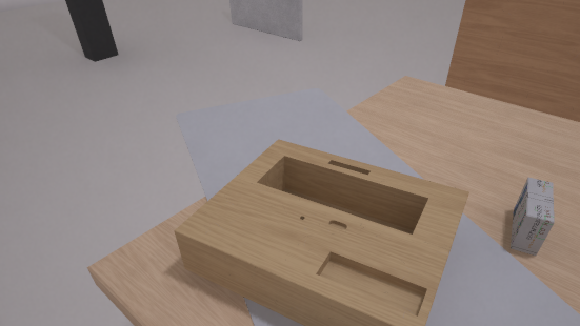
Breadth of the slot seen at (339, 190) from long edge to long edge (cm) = 5.2
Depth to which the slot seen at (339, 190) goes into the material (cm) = 4.2
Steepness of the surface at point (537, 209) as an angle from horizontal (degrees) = 0
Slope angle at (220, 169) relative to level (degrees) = 0
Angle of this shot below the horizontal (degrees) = 34
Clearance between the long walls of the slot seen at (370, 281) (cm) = 2.5
